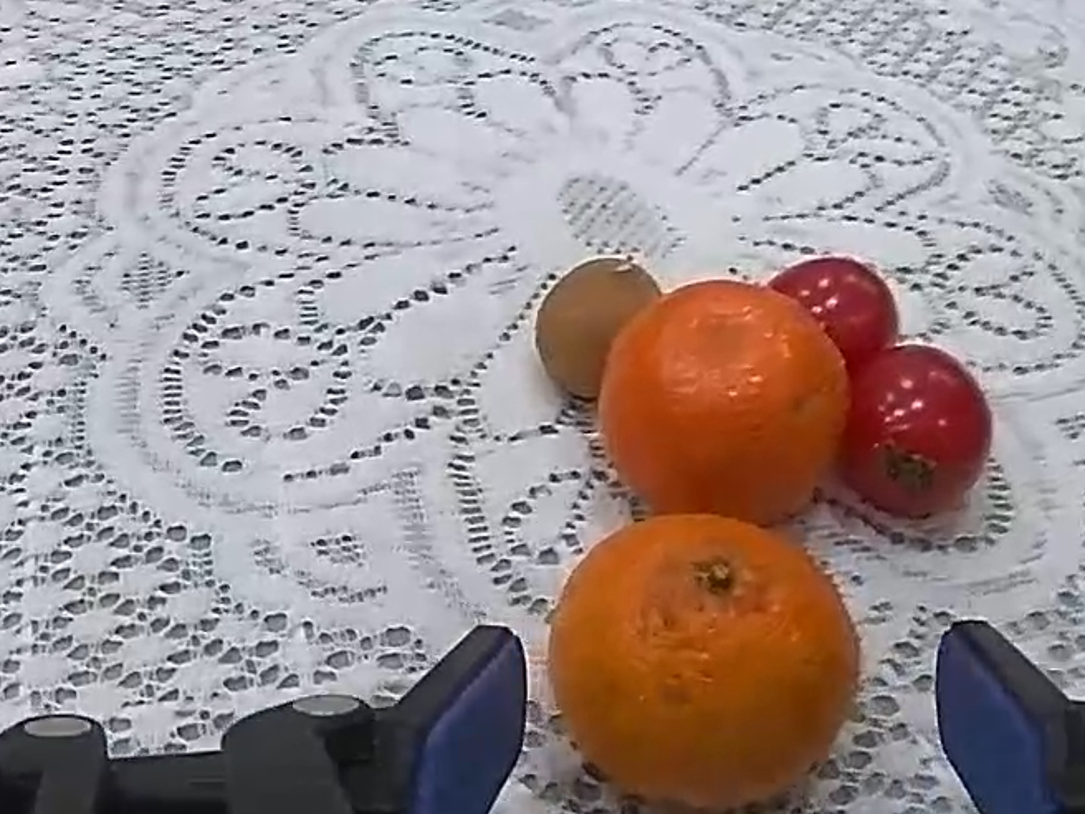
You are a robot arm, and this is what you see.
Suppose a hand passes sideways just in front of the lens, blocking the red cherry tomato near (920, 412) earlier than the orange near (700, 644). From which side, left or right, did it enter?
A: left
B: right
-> B: right
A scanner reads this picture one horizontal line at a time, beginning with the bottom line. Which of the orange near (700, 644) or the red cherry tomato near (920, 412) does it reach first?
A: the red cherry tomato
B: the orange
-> B: the orange
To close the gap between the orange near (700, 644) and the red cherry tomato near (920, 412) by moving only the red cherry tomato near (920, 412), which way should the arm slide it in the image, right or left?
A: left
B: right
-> A: left
